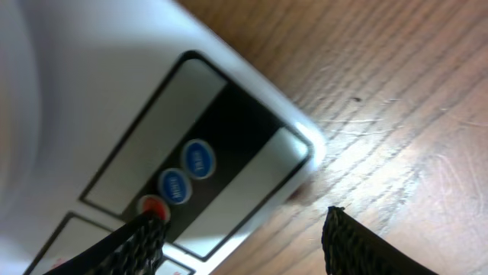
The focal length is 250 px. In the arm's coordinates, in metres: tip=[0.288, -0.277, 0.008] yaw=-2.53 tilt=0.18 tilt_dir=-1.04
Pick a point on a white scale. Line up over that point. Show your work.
White scale: at (130, 90)
Where the gripper would land: (243, 221)
Gap right in the picture ≈ -0.035 m
Gap up in the picture ≈ 0.051 m
Picture right, in the arm's axes = (cos(yaw), sin(yaw)) = (cos(-2.53), sin(-2.53)) = (-0.819, -0.574)
Picture up, in the arm's axes = (-sin(yaw), cos(yaw)) = (0.574, -0.819)
Move = gap right * picture right + gap up * picture up = -0.035 * (-0.819, -0.574) + 0.051 * (0.574, -0.819) = (0.058, -0.022) m
New position = tip + move = (0.288, -0.277) + (0.058, -0.022) = (0.346, -0.299) m
Distance to move = sqrt(0.058^2 + (-0.022)^2) = 0.062 m
Lined up before the move (within 0.02 m)? 0.062 >= 0.02, so no
